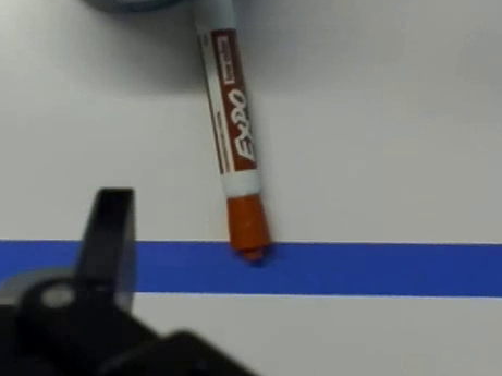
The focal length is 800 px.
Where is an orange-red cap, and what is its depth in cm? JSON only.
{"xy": [242, 208], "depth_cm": 35.8}
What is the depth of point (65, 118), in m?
0.381
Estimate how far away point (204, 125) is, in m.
0.375
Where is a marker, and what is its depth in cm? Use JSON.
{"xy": [213, 9], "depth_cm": 37.2}
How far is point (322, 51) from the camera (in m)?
0.373
